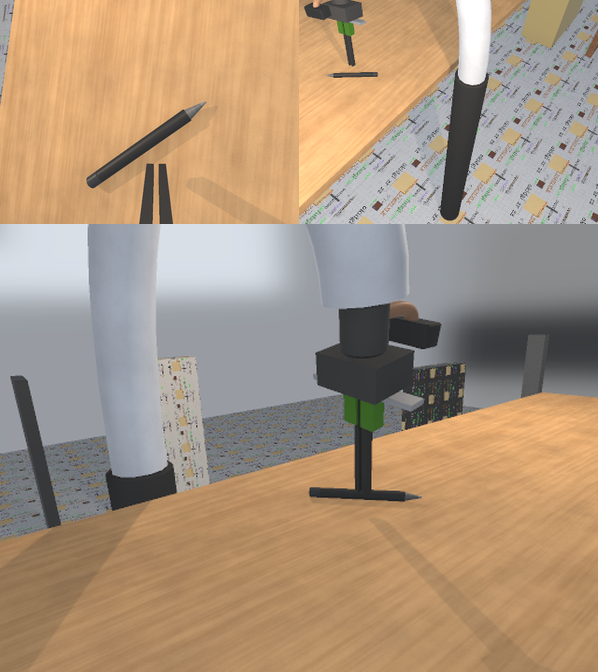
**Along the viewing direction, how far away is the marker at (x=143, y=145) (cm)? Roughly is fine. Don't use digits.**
seventeen centimetres

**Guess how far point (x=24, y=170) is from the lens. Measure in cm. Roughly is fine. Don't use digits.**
twenty-one centimetres

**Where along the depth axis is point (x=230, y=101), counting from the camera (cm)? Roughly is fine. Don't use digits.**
seventeen centimetres

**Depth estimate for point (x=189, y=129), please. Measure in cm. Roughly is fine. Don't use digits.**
seventeen centimetres

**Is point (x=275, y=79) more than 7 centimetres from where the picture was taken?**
yes

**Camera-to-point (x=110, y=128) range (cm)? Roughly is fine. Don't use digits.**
nineteen centimetres

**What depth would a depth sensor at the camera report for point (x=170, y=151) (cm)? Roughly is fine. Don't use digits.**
eighteen centimetres

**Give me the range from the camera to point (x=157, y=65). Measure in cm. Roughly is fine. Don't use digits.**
eighteen centimetres

